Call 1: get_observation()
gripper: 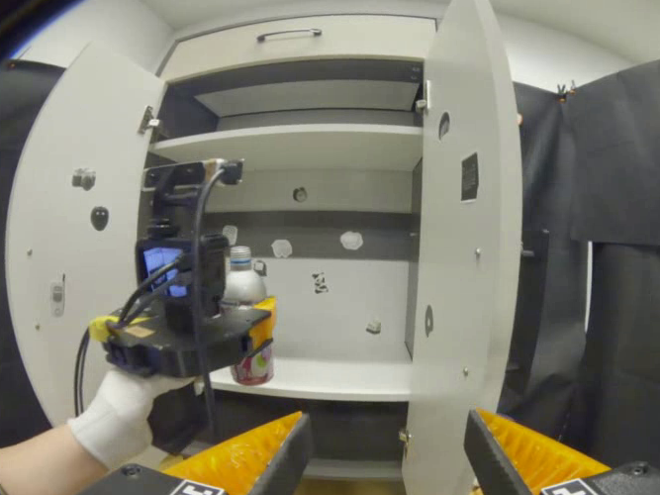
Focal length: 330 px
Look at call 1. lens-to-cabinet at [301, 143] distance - 52.8 cm
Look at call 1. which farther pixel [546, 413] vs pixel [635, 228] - pixel [546, 413]
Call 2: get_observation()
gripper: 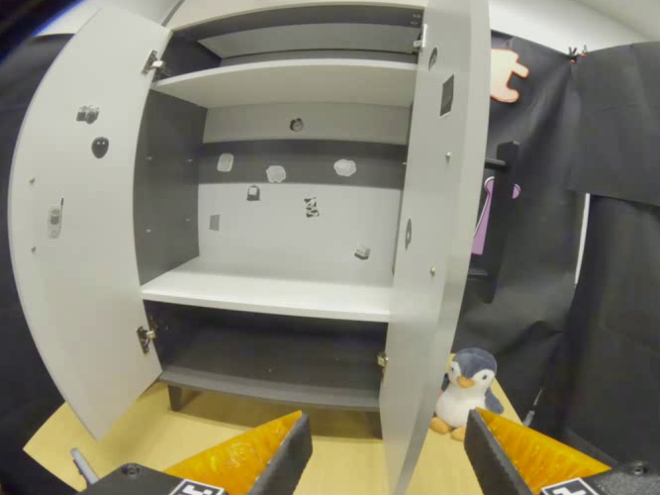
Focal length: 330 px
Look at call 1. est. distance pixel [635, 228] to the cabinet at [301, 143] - 89.2 cm
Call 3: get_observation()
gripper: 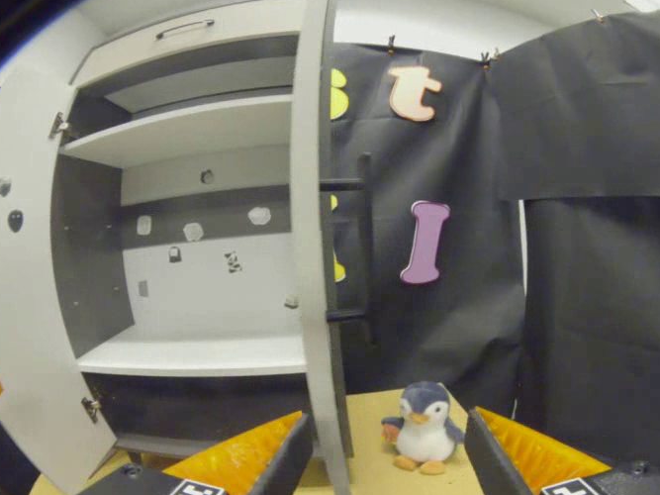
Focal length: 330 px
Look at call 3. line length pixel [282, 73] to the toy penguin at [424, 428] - 90.8 cm
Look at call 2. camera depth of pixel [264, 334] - 82.9 cm
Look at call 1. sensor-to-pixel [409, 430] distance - 41.1 cm
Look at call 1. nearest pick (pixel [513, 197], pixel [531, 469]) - pixel [531, 469]
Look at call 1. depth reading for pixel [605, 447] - 49.1 cm
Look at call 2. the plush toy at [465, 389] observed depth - 54.5 cm
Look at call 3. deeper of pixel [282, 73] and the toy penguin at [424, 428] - pixel [282, 73]
